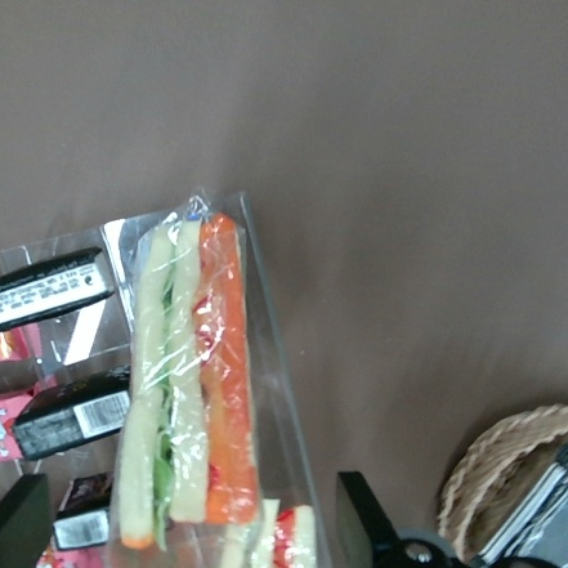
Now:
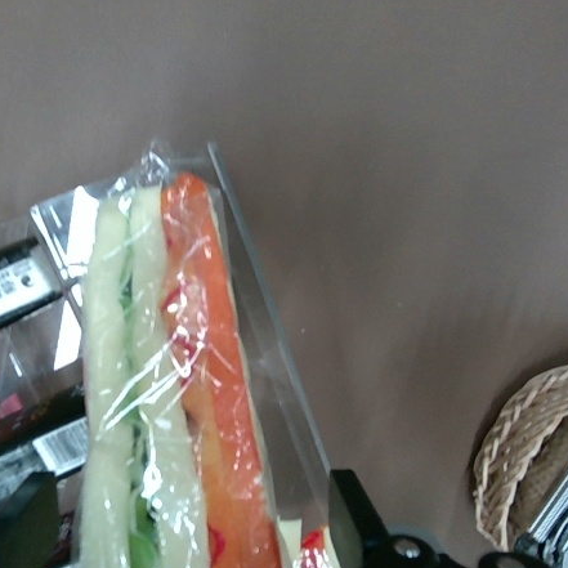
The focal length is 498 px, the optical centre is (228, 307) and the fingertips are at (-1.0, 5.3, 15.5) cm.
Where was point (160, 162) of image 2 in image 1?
[202, 203]
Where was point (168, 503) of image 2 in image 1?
[184, 442]
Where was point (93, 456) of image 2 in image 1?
[134, 405]
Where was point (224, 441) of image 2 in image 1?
[226, 407]
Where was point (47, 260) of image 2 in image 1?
[106, 266]
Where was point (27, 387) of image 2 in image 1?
[63, 369]
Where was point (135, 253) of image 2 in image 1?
[177, 268]
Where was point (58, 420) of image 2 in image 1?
[95, 393]
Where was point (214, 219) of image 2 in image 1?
[238, 251]
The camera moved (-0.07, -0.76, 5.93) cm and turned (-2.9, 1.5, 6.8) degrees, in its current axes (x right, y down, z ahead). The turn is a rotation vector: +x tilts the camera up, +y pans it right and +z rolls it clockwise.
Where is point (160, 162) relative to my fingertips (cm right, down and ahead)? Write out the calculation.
Same point in image 1: (202, 203)
Lens distortion: small
Corrected for the turn = (202, 203) rotated by (2.9, -1.5, -6.8) degrees = (175, 181)
Shift in y = 181 - 162 = 19 px
Pixels from centre = 181 - 307 = -126 px
Depth = (focal length × move down - pixels from centre × move ahead) / shift = (498 × (-0.76) - (-126) × 5.93) / 19 = (-378.48 - (-747.18)) / 19 = 368.7 / 19 = 19.4 cm
Right of the camera = (x - centre x) × depth / focal length = (160 - 228) × 19.4 / 498 = -2.6 cm
Down from the camera = (y - centre y) × depth / focal length = (162 - 307) × 19.4 / 498 = -5.6 cm
From the fingertips = (right, down, depth) - fingertips = (-2.6, -5.6, 19.4) - (-1.0, 5.3, 15.5) = (-1.6, -10.9, 3.9) cm
Between the fingers? no
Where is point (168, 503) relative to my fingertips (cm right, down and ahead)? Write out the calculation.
Same point in image 1: (184, 442)
Lens distortion: small
Corrected for the turn = (184, 442) rotated by (2.9, -1.5, -6.8) degrees = (186, 421)
Shift in y = 421 - 503 = -82 px
Pixels from centre = 421 - 307 = 114 px
Depth = (focal length × move down - pixels from centre × move ahead) / shift = (498 × (-0.76) - 114 × 5.93) / (-82) = (-378.48 - 676.02) / (-82) = -1054.5 / (-82) = 12.9 cm
Right of the camera = (x - centre x) × depth / focal length = (168 - 228) × 12.9 / 498 = -1.6 cm
Down from the camera = (y - centre y) × depth / focal length = (503 - 307) × 12.9 / 498 = 5.1 cm
From the fingertips = (right, down, depth) - fingertips = (-1.6, 5.1, 12.9) - (-1.0, 5.3, 15.5) = (-0.6, -0.2, -2.6) cm
Between the fingers? maybe
